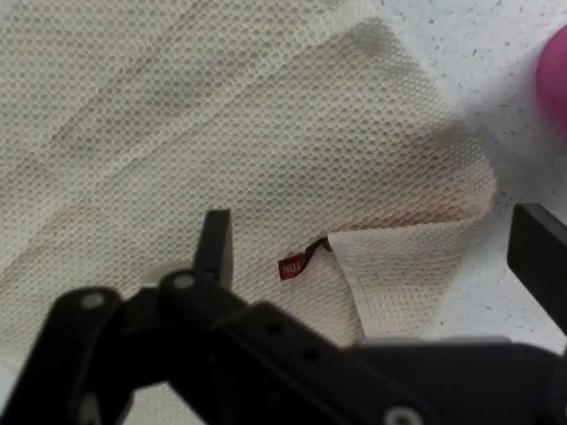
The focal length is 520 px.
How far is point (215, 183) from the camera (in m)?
0.297
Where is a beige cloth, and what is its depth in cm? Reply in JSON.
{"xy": [135, 105], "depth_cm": 28.0}
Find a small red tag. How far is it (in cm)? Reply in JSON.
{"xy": [294, 266], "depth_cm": 30.6}
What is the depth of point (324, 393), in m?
0.074
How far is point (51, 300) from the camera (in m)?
0.345
